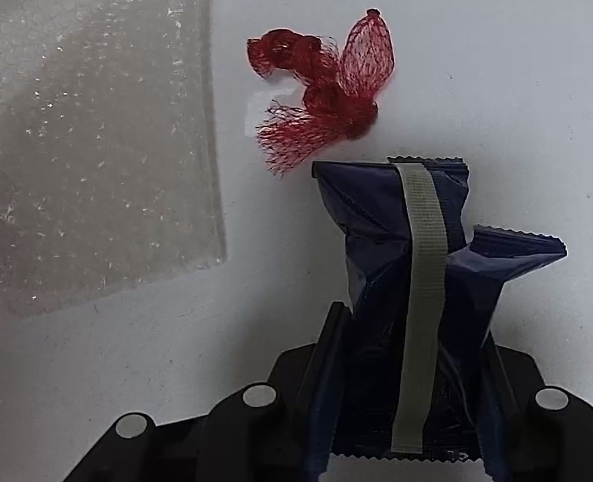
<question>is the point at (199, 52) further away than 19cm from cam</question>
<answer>yep</answer>
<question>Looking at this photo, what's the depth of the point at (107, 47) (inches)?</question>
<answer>~10.8in</answer>
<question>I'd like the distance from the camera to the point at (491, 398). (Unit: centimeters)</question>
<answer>~7.5cm</answer>
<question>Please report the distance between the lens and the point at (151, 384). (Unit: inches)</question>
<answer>~7.1in</answer>
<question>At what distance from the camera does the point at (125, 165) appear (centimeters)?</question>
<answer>~22.6cm</answer>
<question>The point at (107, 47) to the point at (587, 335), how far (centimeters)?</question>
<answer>~34.5cm</answer>
